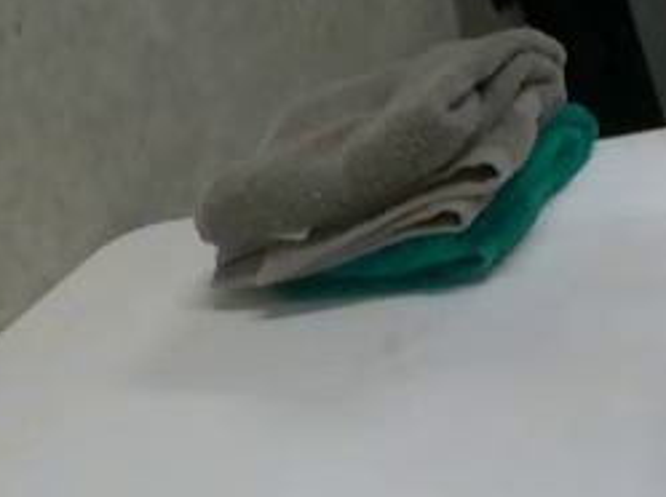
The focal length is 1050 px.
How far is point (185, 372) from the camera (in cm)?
63.3
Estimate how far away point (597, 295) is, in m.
0.530
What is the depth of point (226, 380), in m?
0.600
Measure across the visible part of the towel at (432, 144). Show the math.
Actual size ≈ 23.8 cm
Endpoints: (199, 230), (563, 97)
Size in pixels = sqrt((563 - 199)^2 + (230 - 97)^2) = 388 px
